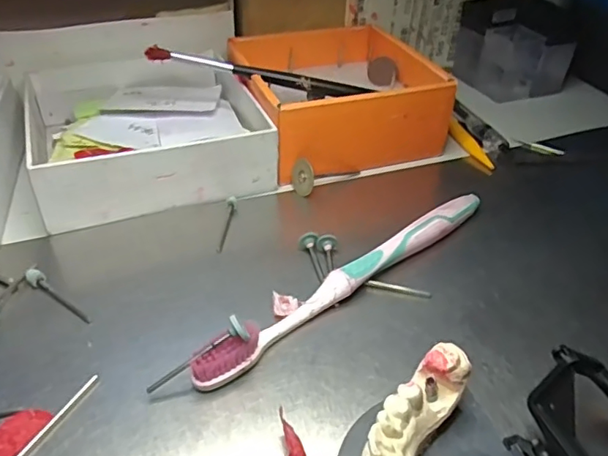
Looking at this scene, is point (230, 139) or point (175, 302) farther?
point (230, 139)

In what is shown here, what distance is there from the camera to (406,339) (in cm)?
22.8

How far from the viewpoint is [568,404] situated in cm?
17.7

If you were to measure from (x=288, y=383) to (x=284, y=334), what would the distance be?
0.02 meters

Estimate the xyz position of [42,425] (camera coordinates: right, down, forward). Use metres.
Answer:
(-0.095, 0.071, 0.192)

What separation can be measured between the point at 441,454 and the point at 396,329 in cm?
6.4

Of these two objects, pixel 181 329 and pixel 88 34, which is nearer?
pixel 181 329

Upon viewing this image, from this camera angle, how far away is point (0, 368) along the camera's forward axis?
21.2 cm

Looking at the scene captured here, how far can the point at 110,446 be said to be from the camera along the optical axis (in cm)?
18.8

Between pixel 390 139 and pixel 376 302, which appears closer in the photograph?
pixel 376 302

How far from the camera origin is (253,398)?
0.668 ft

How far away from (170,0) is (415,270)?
0.32 m

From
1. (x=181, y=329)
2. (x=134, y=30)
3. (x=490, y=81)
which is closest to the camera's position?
(x=181, y=329)

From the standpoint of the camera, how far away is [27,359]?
0.708 feet

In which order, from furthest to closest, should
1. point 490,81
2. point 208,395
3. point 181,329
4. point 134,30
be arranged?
point 490,81
point 134,30
point 181,329
point 208,395

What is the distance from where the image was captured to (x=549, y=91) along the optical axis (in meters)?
0.45

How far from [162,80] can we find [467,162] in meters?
0.23

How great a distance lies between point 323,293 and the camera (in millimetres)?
238

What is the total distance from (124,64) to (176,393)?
26.5 cm

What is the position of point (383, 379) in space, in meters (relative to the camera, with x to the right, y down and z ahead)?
(0.031, 0.060, 0.211)

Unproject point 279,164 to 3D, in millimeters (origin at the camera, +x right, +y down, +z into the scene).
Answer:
(-15, -38, 314)

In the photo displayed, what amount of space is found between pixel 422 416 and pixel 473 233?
0.460 feet

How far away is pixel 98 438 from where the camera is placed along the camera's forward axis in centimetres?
19.0
